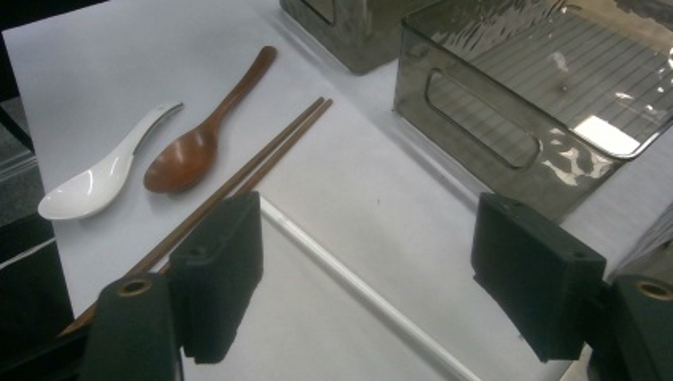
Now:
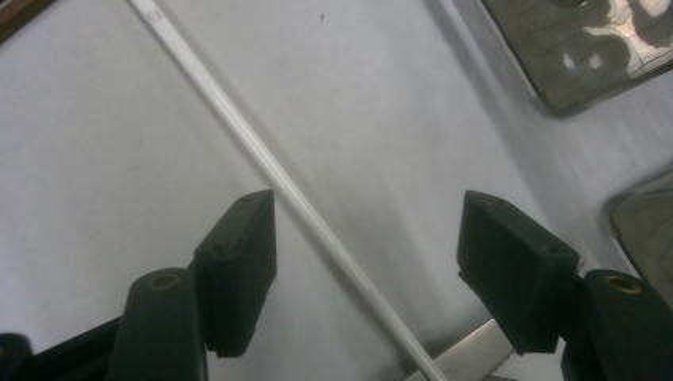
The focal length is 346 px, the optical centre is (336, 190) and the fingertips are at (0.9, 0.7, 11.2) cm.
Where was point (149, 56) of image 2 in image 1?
[282, 244]
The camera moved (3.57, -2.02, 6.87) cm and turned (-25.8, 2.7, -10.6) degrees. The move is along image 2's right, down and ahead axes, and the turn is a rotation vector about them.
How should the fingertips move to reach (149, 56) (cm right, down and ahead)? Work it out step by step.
Same point in image 1: (282, 244)
Lens distortion: small
Without the rotation = (282, 244) rotated by (25.8, -2.7, 10.6) degrees = (268, 72)
Parallax in x = 268 − 149 = 119 px
Pixels from centre = 268 − 336 = -68 px
Depth = (focal length × move right − pixels from centre × move ahead) / parallax = (346 × 3.57 − (-68) × 6.87) / 119 = (1235.22 − (-467.16)) / 119 = 1702.38 / 119 = 14.3 cm
Right of the camera = (x − centre x) × depth / focal length = (149 − 336) × 14.3 / 346 = -7.7 cm
Down from the camera = (y − centre y) × depth / focal length = (56 − 190) × 14.3 / 346 = -5.5 cm
From the fingertips = (right, down, depth) − fingertips = (-7.7, -5.5, 14.3) − (0.9, 0.7, 11.2) = (-8.6, -6.2, 3.1) cm
If I closed now, would that point be between the fingertips? no
